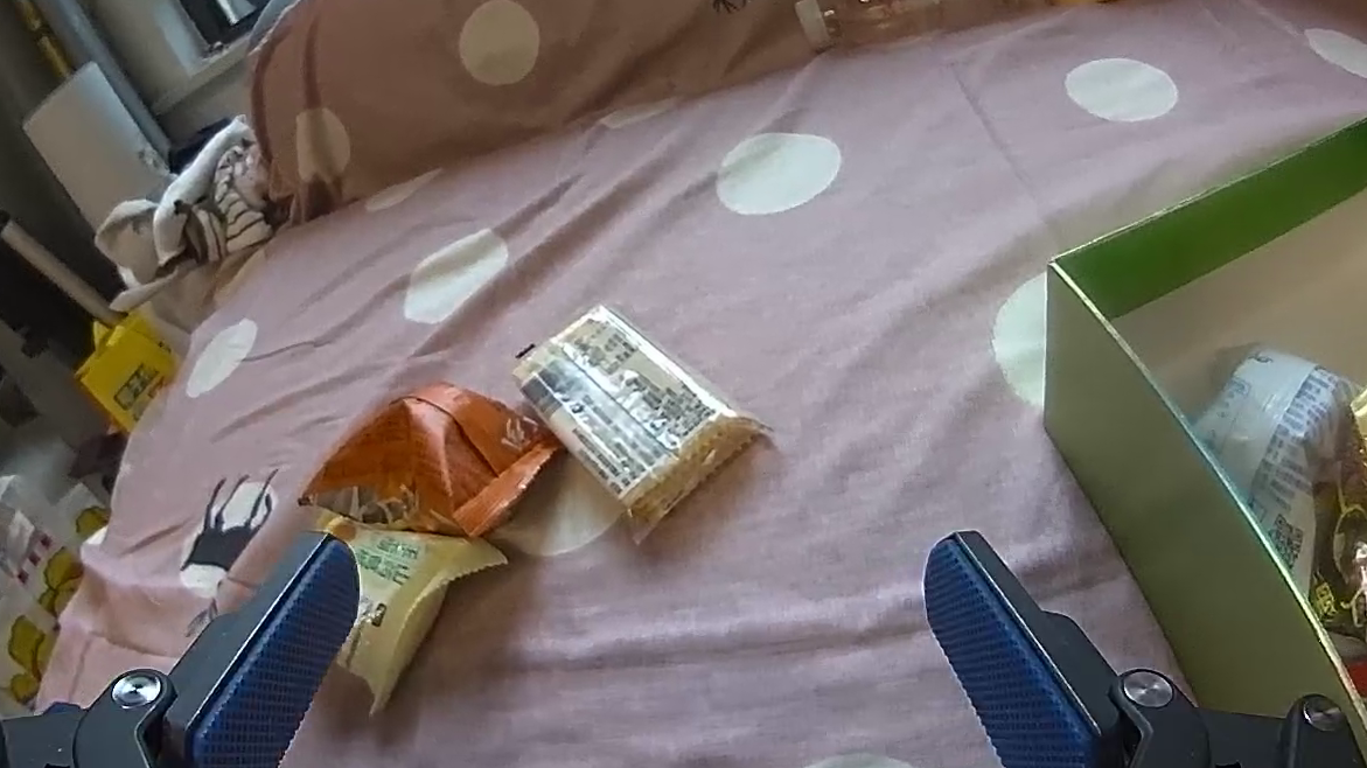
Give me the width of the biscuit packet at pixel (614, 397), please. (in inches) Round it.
About 2 inches across.
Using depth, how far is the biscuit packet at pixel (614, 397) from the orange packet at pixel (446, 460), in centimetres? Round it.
Around 7 centimetres, point to point.
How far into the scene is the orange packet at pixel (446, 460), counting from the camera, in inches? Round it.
9 inches.
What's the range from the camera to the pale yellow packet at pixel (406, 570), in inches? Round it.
9 inches from the camera.
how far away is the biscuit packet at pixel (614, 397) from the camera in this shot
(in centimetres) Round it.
Roughly 28 centimetres.
